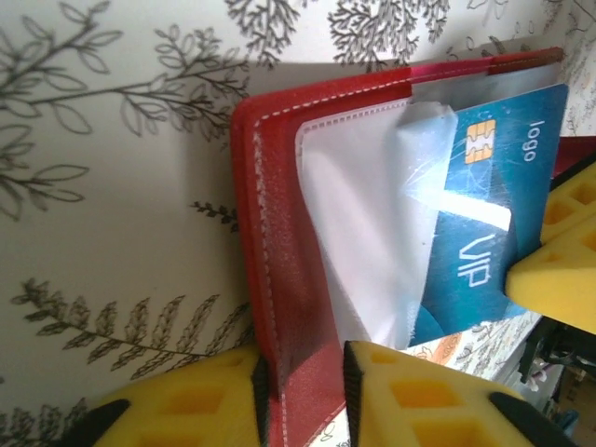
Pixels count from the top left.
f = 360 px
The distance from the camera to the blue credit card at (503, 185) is 0.109 m.
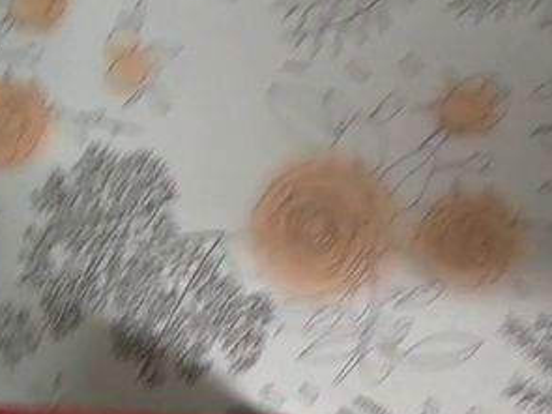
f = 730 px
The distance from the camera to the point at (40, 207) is 0.236 m.
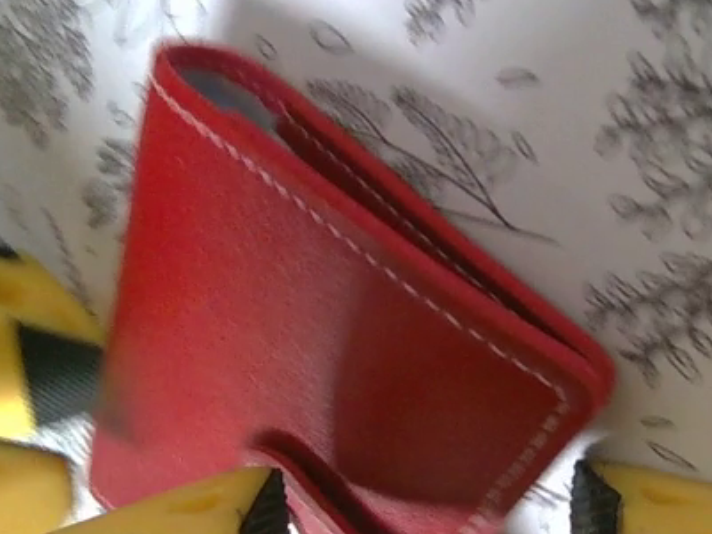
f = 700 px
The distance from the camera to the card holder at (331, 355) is 0.093 m.
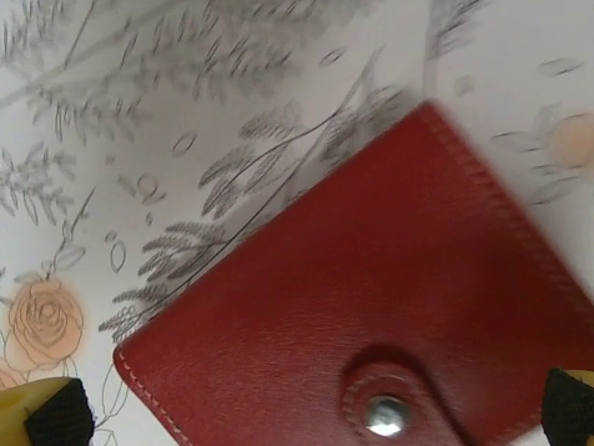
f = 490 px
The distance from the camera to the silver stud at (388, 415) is 0.113 m.
